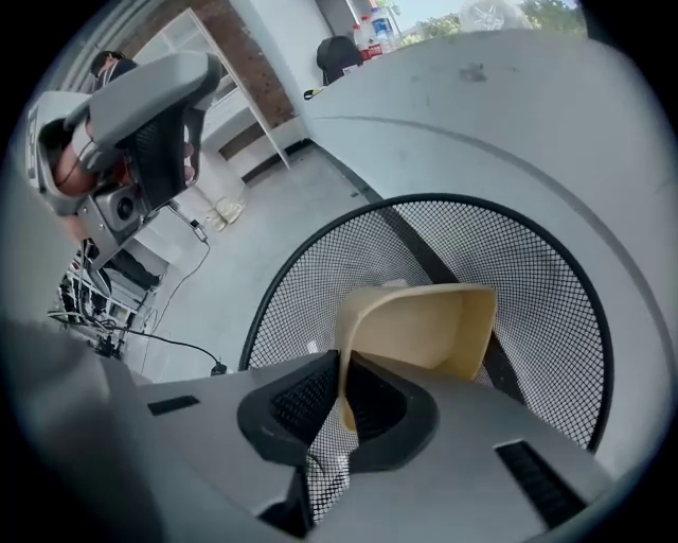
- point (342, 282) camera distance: 43.3 cm.
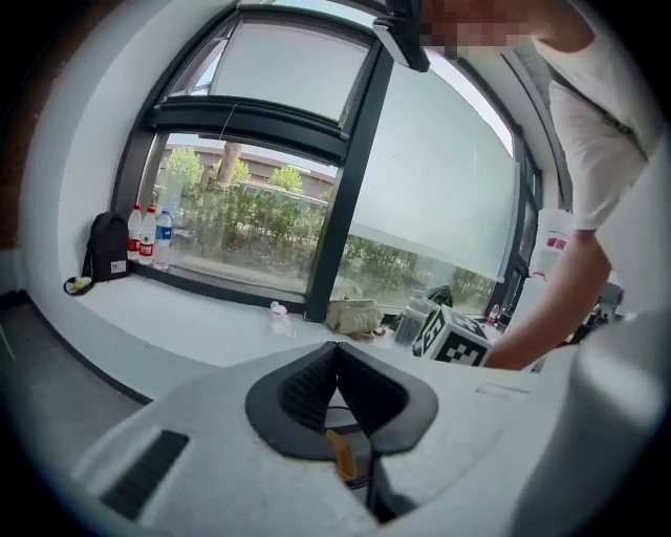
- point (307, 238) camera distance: 62.7 cm.
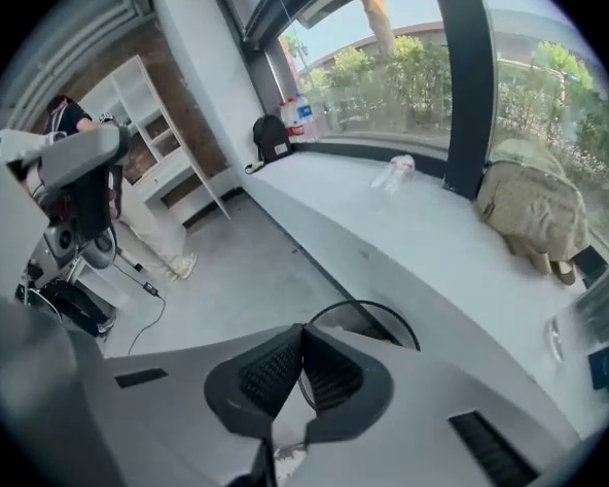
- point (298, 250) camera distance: 84.7 cm.
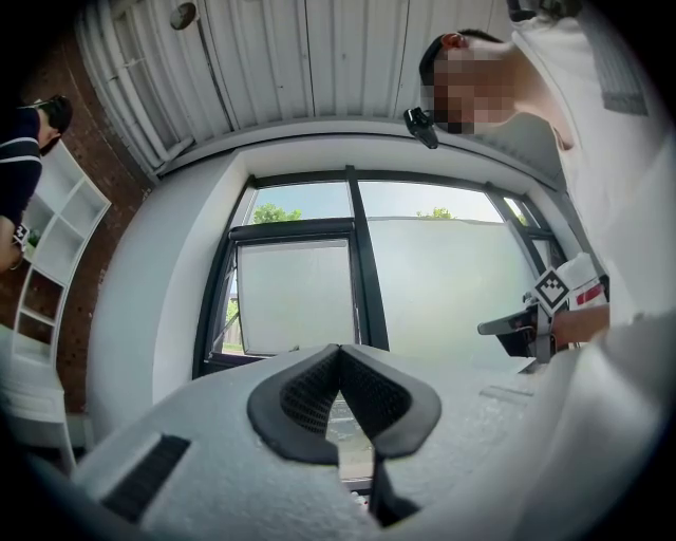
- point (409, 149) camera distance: 112.4 cm.
